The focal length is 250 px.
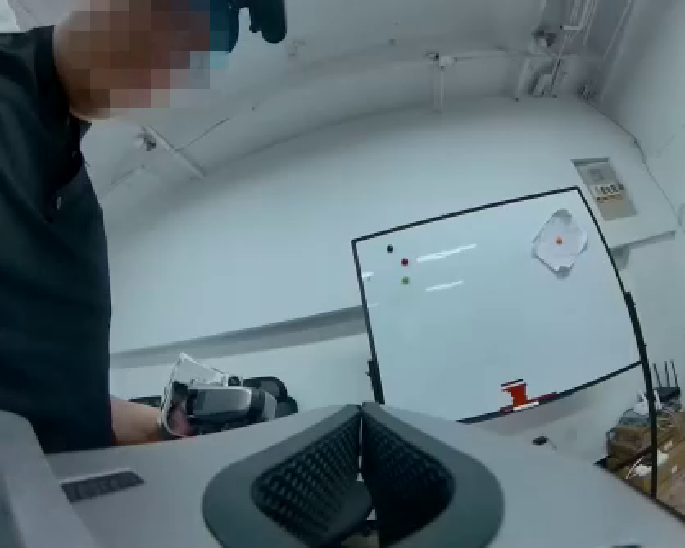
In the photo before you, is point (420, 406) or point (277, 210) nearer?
point (420, 406)

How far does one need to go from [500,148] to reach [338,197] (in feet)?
4.323

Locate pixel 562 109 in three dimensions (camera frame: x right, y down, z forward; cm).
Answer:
(201.4, -159.6, 157.2)

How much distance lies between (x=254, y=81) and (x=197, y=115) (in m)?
0.544

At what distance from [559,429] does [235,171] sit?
3229 mm

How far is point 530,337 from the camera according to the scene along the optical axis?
2.736 feet

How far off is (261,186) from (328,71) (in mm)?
1039

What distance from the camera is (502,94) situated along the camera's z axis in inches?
68.99

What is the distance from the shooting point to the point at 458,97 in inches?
71.39

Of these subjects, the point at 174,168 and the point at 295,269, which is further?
the point at 174,168

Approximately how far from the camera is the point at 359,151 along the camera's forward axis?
187.4cm

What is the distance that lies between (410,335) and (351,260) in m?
0.739

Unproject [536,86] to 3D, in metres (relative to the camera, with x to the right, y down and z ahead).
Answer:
(1.735, -1.777, 1.585)

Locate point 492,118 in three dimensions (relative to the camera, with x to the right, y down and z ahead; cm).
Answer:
(122.8, -132.8, 168.8)

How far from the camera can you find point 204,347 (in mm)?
1828

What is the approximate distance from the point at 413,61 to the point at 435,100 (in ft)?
1.424

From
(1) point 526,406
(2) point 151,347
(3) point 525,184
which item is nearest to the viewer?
(1) point 526,406

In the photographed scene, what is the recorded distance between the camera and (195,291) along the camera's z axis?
187.3 centimetres

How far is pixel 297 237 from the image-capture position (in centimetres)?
176.6

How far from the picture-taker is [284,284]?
5.505 ft

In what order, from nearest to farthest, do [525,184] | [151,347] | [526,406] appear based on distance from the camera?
[526,406] < [525,184] < [151,347]

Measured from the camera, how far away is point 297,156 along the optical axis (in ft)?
6.624
